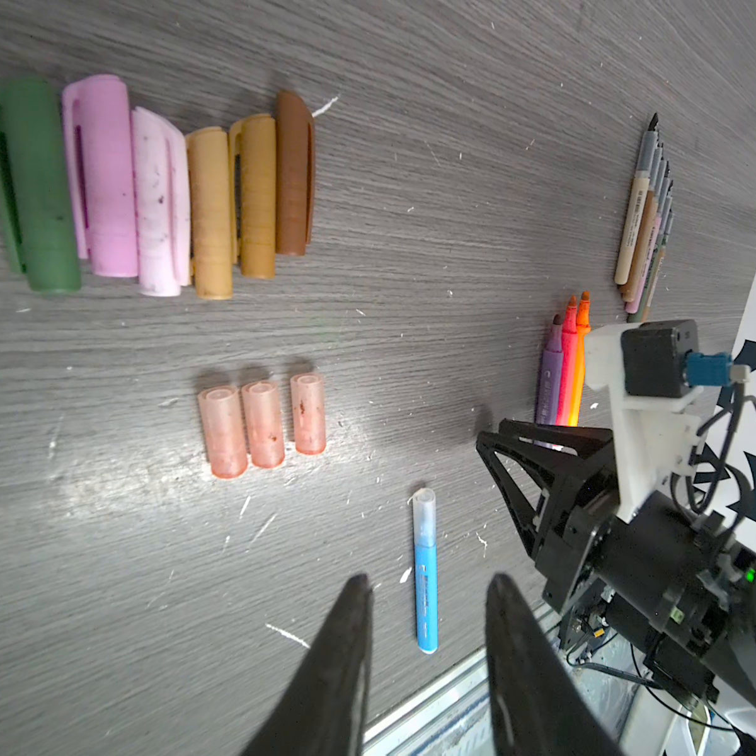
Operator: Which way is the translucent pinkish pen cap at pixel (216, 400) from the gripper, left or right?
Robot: Left.
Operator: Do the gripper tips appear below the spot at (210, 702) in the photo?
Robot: No.
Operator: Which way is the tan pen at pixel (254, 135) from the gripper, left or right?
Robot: Left.
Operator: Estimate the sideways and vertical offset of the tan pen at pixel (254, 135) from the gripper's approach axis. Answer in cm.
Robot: Left 6.3 cm / up 8.8 cm.
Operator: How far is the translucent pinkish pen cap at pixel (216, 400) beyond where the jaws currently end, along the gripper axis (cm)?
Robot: About 8.7 cm.
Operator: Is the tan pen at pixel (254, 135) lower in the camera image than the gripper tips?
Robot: No.
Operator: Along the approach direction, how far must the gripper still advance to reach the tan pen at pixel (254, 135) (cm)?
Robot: About 11.5 cm.
